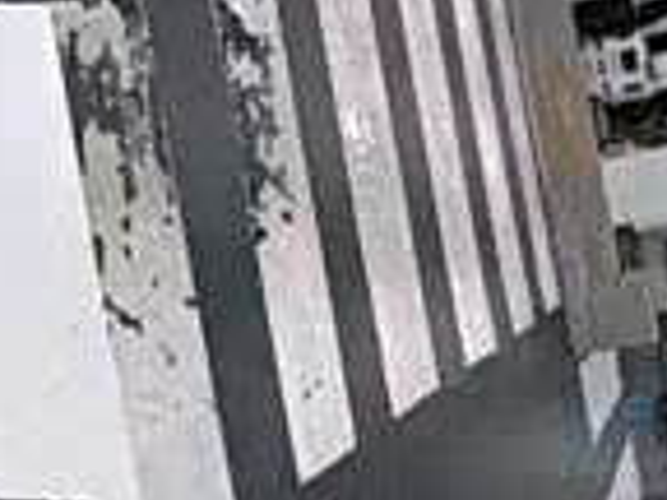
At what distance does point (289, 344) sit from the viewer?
2.64 meters

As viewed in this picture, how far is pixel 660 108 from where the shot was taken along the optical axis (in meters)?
9.98

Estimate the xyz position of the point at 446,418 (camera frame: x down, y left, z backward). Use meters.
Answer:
(0.636, -0.434, -3.767)

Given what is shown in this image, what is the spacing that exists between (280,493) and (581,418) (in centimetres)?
428.4

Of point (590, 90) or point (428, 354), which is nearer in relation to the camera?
point (428, 354)

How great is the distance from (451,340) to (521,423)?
1052mm

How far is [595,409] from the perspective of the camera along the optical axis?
6924 mm

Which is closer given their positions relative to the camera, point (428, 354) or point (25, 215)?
point (25, 215)

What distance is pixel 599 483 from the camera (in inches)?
257.83

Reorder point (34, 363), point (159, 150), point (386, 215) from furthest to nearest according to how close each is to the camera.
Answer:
point (386, 215) > point (159, 150) > point (34, 363)

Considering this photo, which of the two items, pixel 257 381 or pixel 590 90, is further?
pixel 590 90

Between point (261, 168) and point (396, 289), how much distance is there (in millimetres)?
951

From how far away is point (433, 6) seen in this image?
181.06 inches

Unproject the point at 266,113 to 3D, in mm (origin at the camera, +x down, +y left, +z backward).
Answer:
(-366, 171, -2733)

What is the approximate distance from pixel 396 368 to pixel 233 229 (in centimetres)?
106.5

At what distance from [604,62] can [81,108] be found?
7.53 metres

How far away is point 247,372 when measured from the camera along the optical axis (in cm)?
240.1

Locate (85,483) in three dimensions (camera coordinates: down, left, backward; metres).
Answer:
(0.134, 0.139, -0.593)

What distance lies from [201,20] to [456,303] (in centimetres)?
197.8

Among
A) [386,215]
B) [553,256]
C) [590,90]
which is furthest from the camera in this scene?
[590,90]

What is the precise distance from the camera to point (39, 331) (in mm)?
581

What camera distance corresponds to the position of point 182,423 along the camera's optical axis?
2.11 meters

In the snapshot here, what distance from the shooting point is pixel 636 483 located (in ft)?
27.27
